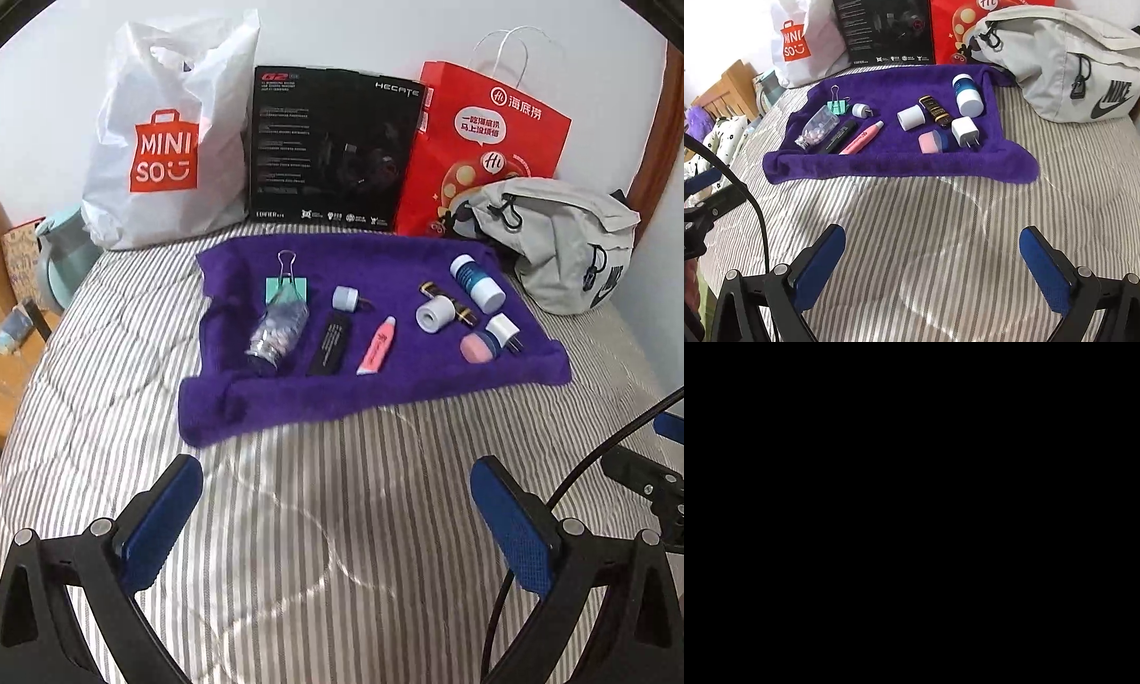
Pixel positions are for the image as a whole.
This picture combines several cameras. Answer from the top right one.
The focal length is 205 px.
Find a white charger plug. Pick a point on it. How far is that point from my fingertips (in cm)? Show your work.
Where the fingertips would meet: pixel (934, 223), depth ≈ 12.9 cm
White charger plug: pixel (965, 132), depth ≈ 24.7 cm
Forward = object depth − fingertip depth = 24.7 − 12.9 = 11.8 cm
Right of the fingertips ≈ 3.9 cm
Down from the fingertips ≈ -8.0 cm
Distance = √(forward² + right² + down²) = √(11.8² + 3.9² + (-8.0)²) = 14.8 cm
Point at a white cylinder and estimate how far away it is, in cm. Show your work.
Position in the image: (910, 117)
Edge pixels: (899, 123), (923, 113)
Size in pixels = √((923 − 899)² + (123 − 113)²) = 26 px
Physical size ≈ 3.5 cm
Distance from the camera = focal length × physical size / size in pixels = 205 × 3.5 / 26 = 27.6 cm
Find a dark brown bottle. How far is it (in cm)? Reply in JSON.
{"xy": [935, 109], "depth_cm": 29.7}
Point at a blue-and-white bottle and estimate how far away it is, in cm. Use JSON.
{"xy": [966, 94], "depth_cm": 27.7}
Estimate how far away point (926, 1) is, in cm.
28.5
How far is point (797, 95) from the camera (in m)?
0.42
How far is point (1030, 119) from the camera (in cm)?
29.3
